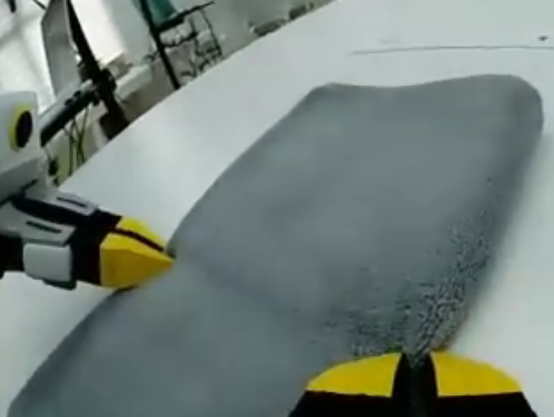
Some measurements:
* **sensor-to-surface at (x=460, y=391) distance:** 0.079m
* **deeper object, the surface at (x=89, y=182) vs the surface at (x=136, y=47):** the surface at (x=136, y=47)
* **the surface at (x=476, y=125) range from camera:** 0.175m
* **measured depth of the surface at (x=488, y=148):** 0.161m
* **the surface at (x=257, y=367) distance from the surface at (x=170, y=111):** 0.582m
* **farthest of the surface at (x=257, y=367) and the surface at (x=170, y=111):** the surface at (x=170, y=111)
